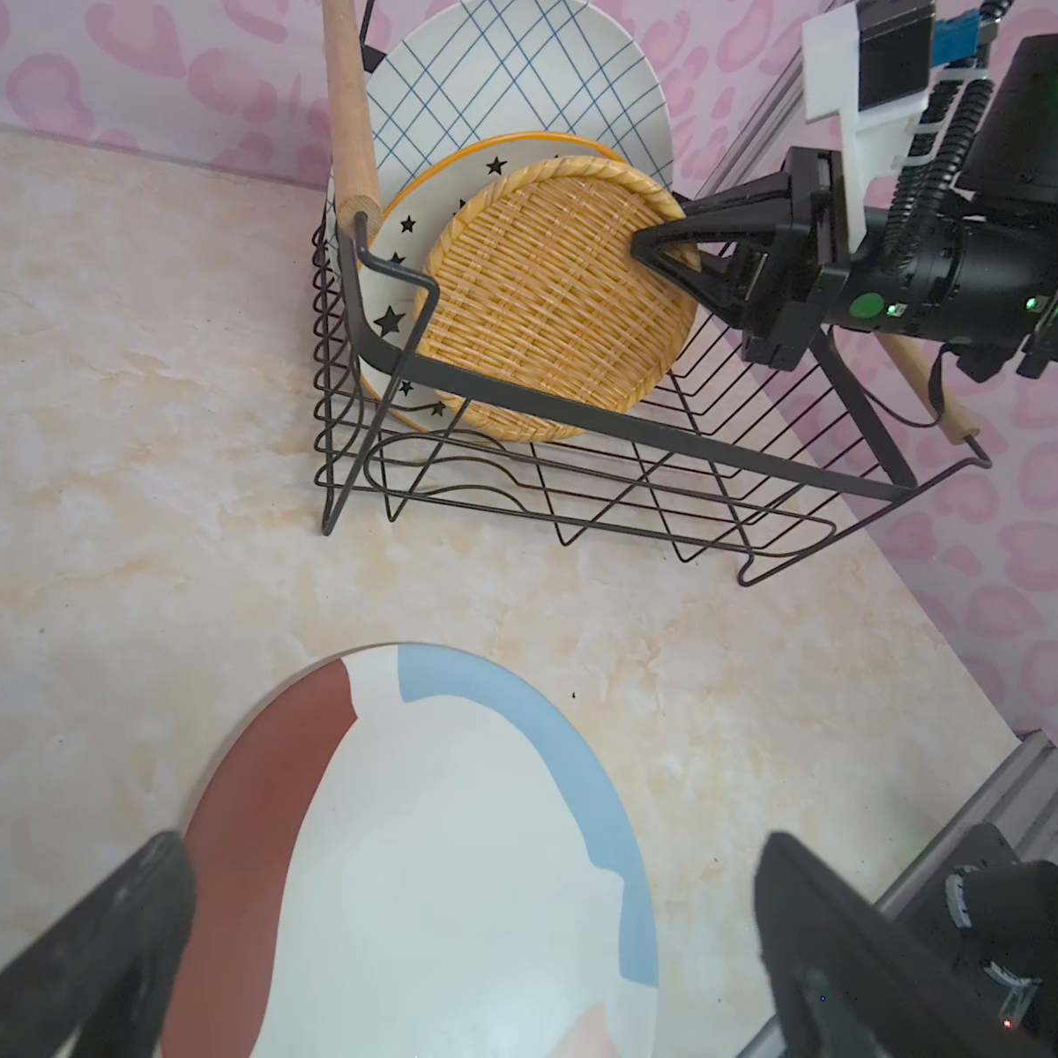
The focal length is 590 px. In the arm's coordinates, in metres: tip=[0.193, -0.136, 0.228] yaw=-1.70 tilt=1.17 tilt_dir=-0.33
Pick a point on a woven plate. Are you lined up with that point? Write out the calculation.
Woven plate: at (557, 317)
Where the gripper would land if lowered vertically: (246, 967)
Gap right in the picture ~ 0.108 m
Gap up in the picture ~ 0.318 m
Picture right, in the arm's axes = (cos(yaw), sin(yaw)) = (cos(-1.70), sin(-1.70)) = (-0.129, -0.992)
Picture up, in the arm's axes = (-sin(yaw), cos(yaw)) = (0.992, -0.129)
Move = gap right * picture right + gap up * picture up = 0.108 * (-0.129, -0.992) + 0.318 * (0.992, -0.129) = (0.302, -0.148) m
New position = tip + move = (0.193, -0.136) + (0.302, -0.148) = (0.495, -0.284) m
Length of the move = sqrt(0.302**2 + (-0.148)**2) = 0.336 m
Lined up (within 0.02 m)? 0.336 >= 0.02, so no
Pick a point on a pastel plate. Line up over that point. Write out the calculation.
Pastel plate: at (428, 912)
Where the gripper would land if lowered vertically: (246, 967)
Gap right in the picture ~ 0.083 m
Gap up in the picture ~ 0.022 m
Picture right, in the arm's axes = (cos(yaw), sin(yaw)) = (cos(-1.70), sin(-1.70)) = (-0.129, -0.992)
Picture up, in the arm's axes = (-sin(yaw), cos(yaw)) = (0.992, -0.129)
Move = gap right * picture right + gap up * picture up = 0.083 * (-0.129, -0.992) + 0.022 * (0.992, -0.129) = (0.011, -0.085) m
New position = tip + move = (0.193, -0.136) + (0.011, -0.085) = (0.204, -0.221) m
Length of the move = sqrt(0.011**2 + (-0.085)**2) = 0.086 m
Lined up already (within 0.02 m)? 0.086 >= 0.02, so no
